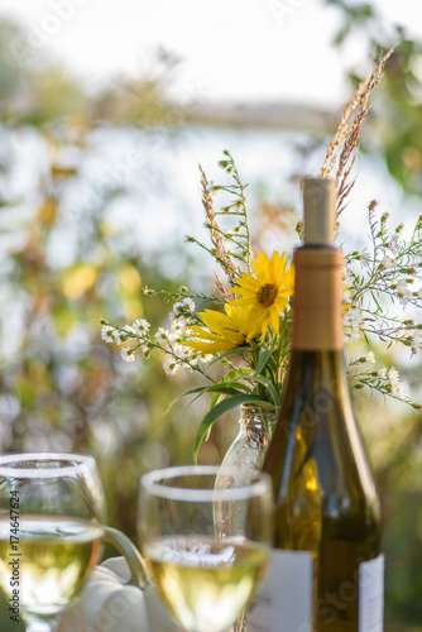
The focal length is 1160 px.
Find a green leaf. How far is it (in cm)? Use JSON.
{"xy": [217, 413], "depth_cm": 85.0}
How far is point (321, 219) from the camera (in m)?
0.774
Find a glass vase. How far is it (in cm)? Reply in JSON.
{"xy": [250, 440], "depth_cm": 89.2}
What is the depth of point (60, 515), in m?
0.761
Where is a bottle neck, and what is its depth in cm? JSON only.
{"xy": [317, 300], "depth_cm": 77.3}
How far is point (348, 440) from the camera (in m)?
0.831
